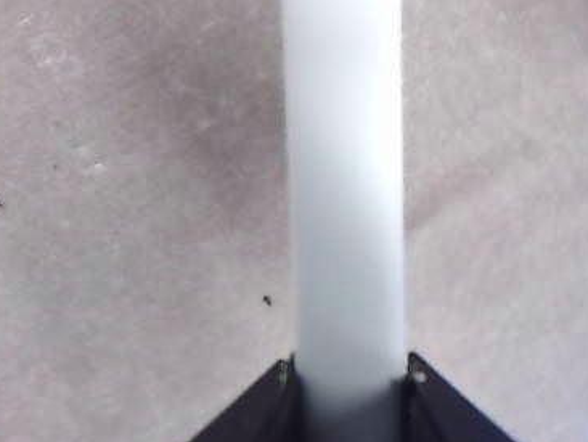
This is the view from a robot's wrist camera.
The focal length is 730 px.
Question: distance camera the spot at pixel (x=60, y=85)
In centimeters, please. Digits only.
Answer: 34.1

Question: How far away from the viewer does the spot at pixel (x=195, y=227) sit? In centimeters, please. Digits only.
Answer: 32.4

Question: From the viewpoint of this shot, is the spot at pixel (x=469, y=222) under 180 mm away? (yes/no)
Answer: no

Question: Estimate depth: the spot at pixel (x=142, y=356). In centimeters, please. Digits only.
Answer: 31.3

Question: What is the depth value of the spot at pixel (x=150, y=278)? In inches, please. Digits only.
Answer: 12.6

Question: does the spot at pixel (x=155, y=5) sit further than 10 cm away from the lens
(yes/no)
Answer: yes

